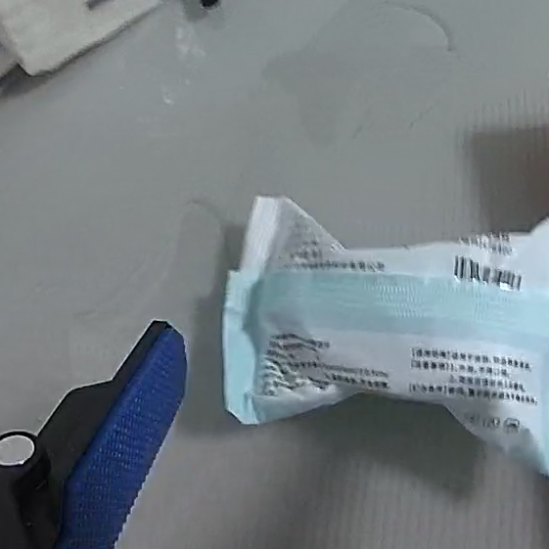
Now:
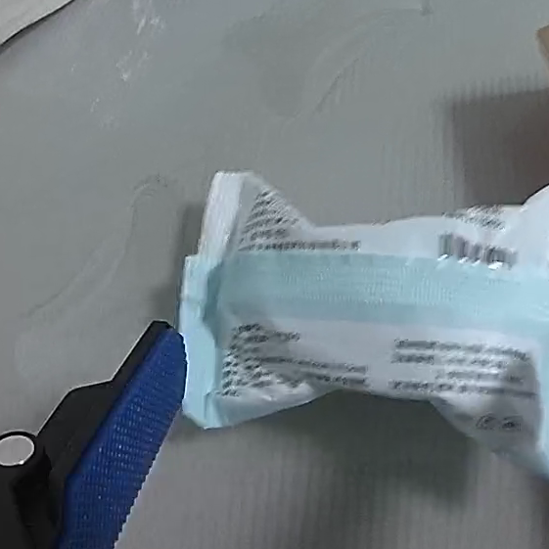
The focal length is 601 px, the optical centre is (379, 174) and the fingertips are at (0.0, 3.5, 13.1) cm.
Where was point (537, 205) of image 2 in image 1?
[543, 233]
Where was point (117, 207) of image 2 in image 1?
[165, 225]
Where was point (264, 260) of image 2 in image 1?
[300, 278]
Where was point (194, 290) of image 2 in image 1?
[235, 302]
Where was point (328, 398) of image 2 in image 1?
[353, 399]
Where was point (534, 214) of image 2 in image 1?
[540, 241]
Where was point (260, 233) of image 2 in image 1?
[298, 253]
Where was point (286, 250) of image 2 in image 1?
[320, 269]
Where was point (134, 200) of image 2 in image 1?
[179, 218]
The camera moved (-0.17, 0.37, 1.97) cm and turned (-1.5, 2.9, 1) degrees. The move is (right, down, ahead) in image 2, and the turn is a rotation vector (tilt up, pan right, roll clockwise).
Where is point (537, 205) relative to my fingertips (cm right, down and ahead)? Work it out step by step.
Match in image 1: (543, 233)
Lens distortion: too large to triangulate
Estimated depth ~ 14.5 cm
Right of the camera = (x - centre x) * depth / focal length = (537 - 379) * 14.5 / 601 = 3.8 cm
Down from the camera = (y - centre y) * depth / focal length = (205 - 174) * 14.5 / 601 = 0.7 cm
From the fingertips = (right, down, depth) - fingertips = (3.8, 0.7, 14.5) - (0.0, 3.5, 13.1) = (3.8, -2.8, 1.4) cm
Between the fingers? no
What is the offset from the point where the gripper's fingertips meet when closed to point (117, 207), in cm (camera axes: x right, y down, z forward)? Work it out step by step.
Match in image 1: (165, 225)
Lens distortion: too large to triangulate
Estimated depth ~ 18.5 cm
Right of the camera ~ -8.6 cm
Down from the camera ~ 1.1 cm
From the fingertips = (right, down, depth) - fingertips = (-8.6, 1.1, 18.5) - (0.0, 3.5, 13.1) = (-8.6, -2.4, 5.4) cm
Between the fingers? no
